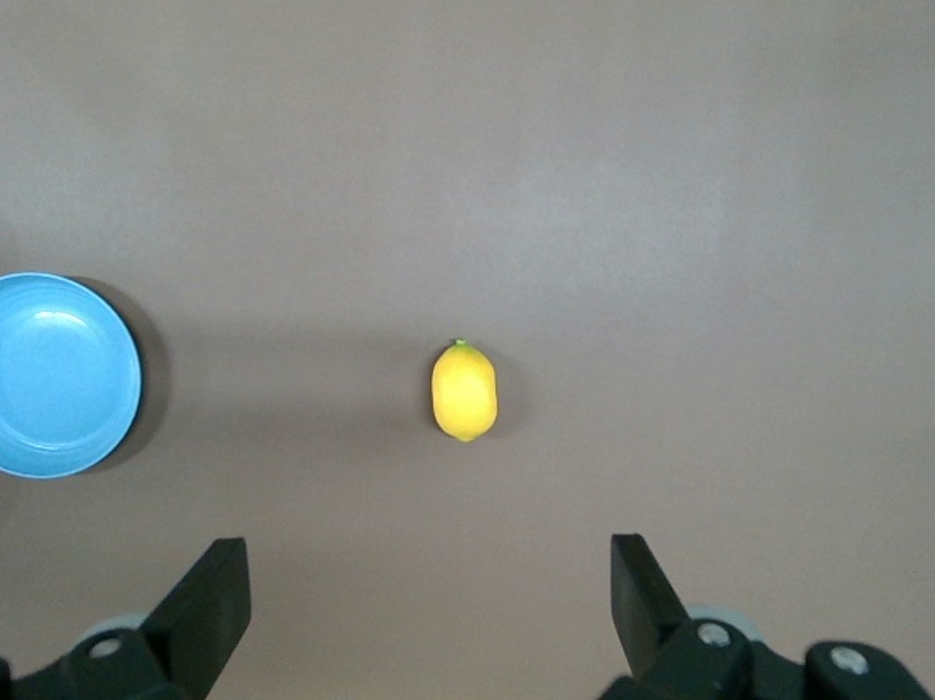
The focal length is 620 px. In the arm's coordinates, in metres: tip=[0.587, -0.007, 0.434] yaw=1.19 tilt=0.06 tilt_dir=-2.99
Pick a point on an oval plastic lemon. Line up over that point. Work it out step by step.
Oval plastic lemon: at (462, 373)
Going straight down, the gripper lands at: (469, 358)
Offset right in the picture ≈ -0.006 m
Offset up in the picture ≈ -0.012 m
Picture right, in the arm's axes = (cos(yaw), sin(yaw)) = (cos(1.19), sin(1.19)) = (0.372, 0.928)
Picture up, in the arm's axes = (-sin(yaw), cos(yaw)) = (-0.928, 0.372)
Move = offset right * picture right + offset up * picture up = -0.006 * (0.372, 0.928) + (-0.012) * (-0.928, 0.372) = (0.009, -0.010) m
New position = tip + move = (0.587, -0.007) + (0.009, -0.010) = (0.596, -0.017) m
Length of the move = sqrt(0.009^2 + (-0.010)^2) = 0.013 m
Lined up before moving (within 0.02 m)? 0.013 < 0.02, so yes
